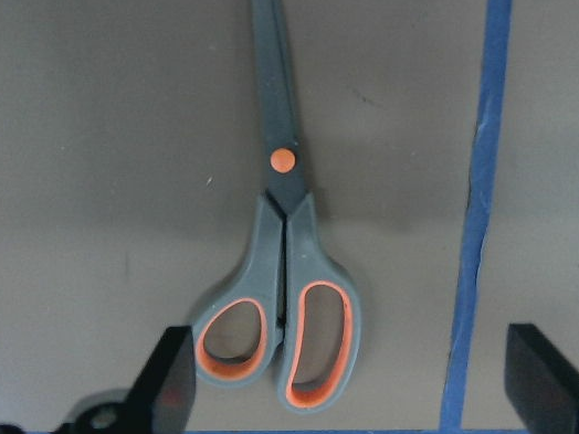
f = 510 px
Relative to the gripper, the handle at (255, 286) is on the left.
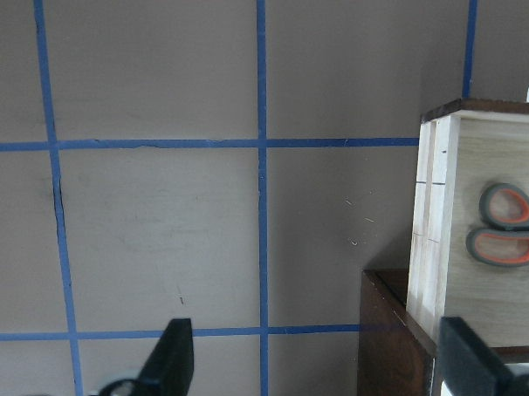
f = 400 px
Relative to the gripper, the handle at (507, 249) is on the right.
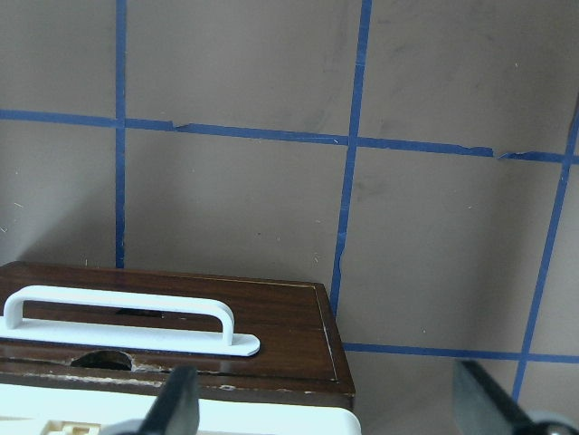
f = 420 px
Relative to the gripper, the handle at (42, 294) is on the left.
